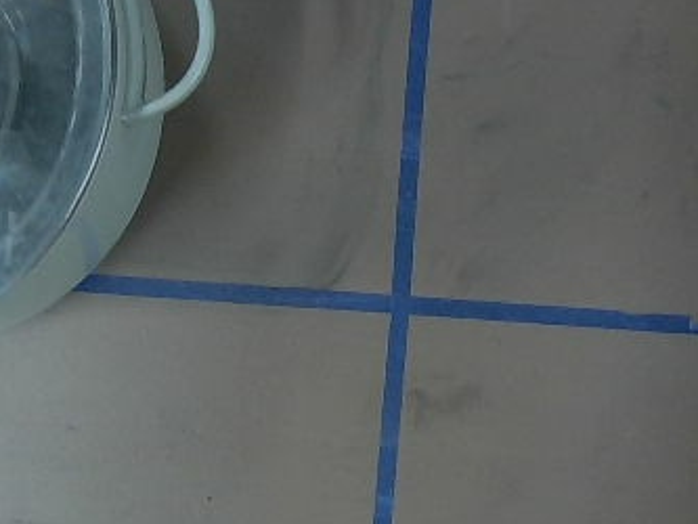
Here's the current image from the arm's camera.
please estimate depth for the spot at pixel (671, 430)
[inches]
I'd say 20.4 in.

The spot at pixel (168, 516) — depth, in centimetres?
The spot at pixel (168, 516) sits about 50.5 cm away.

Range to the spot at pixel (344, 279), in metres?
It's about 0.505 m away.

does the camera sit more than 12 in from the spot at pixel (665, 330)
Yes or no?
Yes

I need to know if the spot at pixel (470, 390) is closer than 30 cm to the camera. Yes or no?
No

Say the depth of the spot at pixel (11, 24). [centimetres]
Maybe 41.2 cm.

